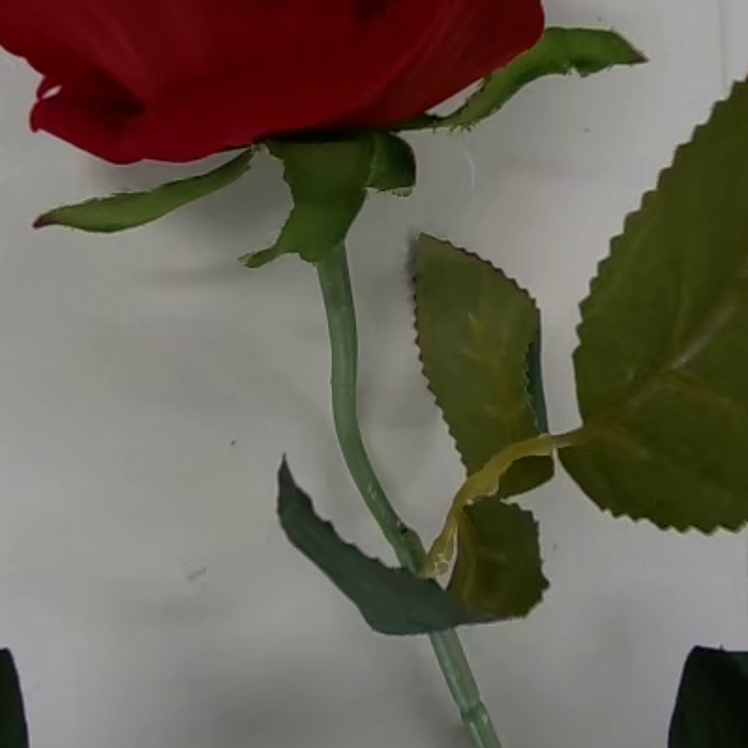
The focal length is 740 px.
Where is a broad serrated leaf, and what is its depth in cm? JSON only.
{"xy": [477, 338], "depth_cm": 14.1}
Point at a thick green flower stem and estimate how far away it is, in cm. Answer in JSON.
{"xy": [336, 276], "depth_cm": 14.4}
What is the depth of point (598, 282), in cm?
9.7
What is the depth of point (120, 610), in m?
0.149
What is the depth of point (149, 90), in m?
0.094
